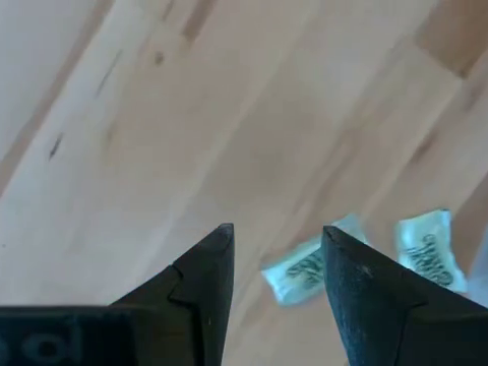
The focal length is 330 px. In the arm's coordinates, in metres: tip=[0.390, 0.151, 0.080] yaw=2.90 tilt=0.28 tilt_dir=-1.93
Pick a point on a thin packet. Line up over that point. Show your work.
Thin packet: pixel (423, 232)
Where the gripper would land: (266, 211)
Offset right in the image ≈ 0.091 m
Offset up in the image ≈ -0.013 m
Image right, in the arm's axes = (cos(yaw), sin(yaw)) = (cos(2.90), sin(2.90)) = (-0.971, 0.239)
Image up, in the arm's axes = (-sin(yaw), cos(yaw)) = (-0.239, -0.971)
Move = offset right × image right + offset up × image up = 0.091 × (-0.971, 0.239) + (-0.013) × (-0.239, -0.971) = (-0.085, 0.034) m
Target = tip + move = (0.390, 0.151) + (-0.085, 0.034) = (0.305, 0.185) m
Length of the move = √((-0.085)² + 0.034²) = 0.092 m
Already lined up (within 0.02 m)? 0.092 ≥ 0.02, so no
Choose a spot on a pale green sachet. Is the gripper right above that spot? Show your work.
Pale green sachet: pixel (294, 275)
Where the gripper would land: (266, 211)
Offset right in the image ≈ 0.015 m
Offset up in the image ≈ -0.036 m
Image right, in the arm's axes = (cos(yaw), sin(yaw)) = (cos(2.90), sin(2.90)) = (-0.971, 0.239)
Image up, in the arm's axes = (-sin(yaw), cos(yaw)) = (-0.239, -0.971)
Move = offset right × image right + offset up × image up = 0.015 × (-0.971, 0.239) + (-0.036) × (-0.239, -0.971) = (-0.006, 0.039) m
Target = tip + move = (0.390, 0.151) + (-0.006, 0.039) = (0.384, 0.190) m
Length of the move = √((-0.006)² + 0.039²) = 0.039 m
Lined up (within 0.02 m)? 0.039 ≥ 0.02, so no
